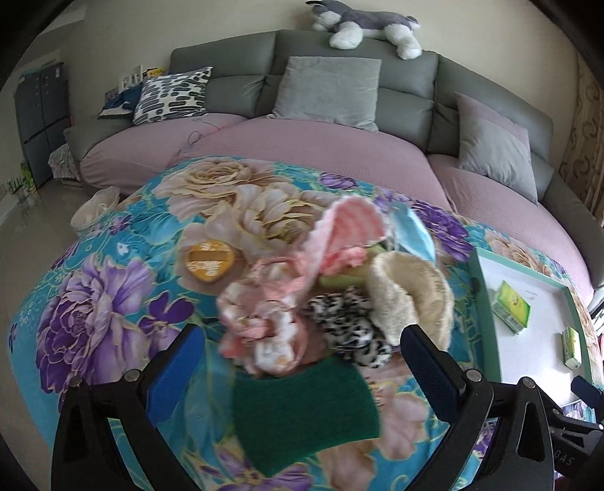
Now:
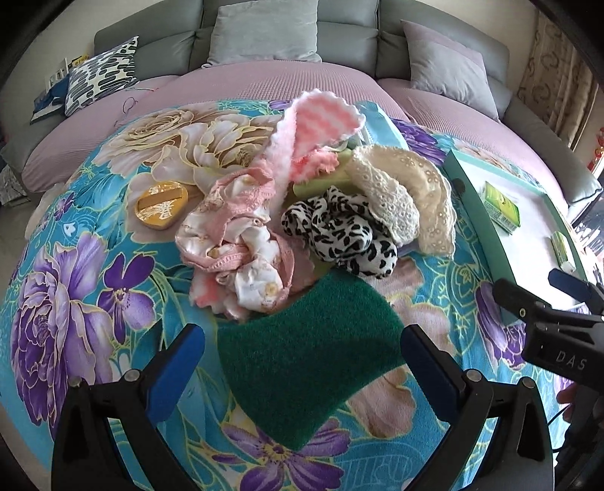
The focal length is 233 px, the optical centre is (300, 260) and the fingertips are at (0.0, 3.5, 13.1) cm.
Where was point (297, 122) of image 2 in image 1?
[335, 220]
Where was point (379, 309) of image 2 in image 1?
[361, 394]
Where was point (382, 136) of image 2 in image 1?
[410, 235]
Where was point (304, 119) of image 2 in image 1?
[343, 215]
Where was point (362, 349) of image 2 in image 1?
[340, 420]
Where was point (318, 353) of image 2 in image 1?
[305, 414]
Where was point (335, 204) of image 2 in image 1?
[348, 304]
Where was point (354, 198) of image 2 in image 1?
[364, 302]
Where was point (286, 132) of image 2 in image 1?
[324, 230]
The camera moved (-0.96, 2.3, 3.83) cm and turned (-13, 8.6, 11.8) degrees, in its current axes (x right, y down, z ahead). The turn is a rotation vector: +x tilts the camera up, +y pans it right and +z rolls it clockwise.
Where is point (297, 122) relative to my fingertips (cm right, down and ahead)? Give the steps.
In image 1: (335, 220)
Lens distortion: too large to triangulate
Estimated depth ≈ 15.5 cm
Right of the camera ≈ -0.3 cm
Down from the camera ≈ -10.5 cm
From the fingertips = (right, down, depth) - fingertips = (-0.3, -10.5, 15.5) - (0.0, 3.5, 13.1) = (-0.3, -14.0, 2.4) cm
Between the fingers? no
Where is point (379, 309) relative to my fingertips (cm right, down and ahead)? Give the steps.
In image 1: (361, 394)
Lens distortion: too large to triangulate
Estimated depth ≈ 12.6 cm
Right of the camera ≈ 4.5 cm
Down from the camera ≈ 2.8 cm
From the fingertips = (right, down, depth) - fingertips = (4.5, 2.8, 12.6) - (0.0, 3.5, 13.1) = (4.5, -0.7, -0.5) cm
Between the fingers? maybe
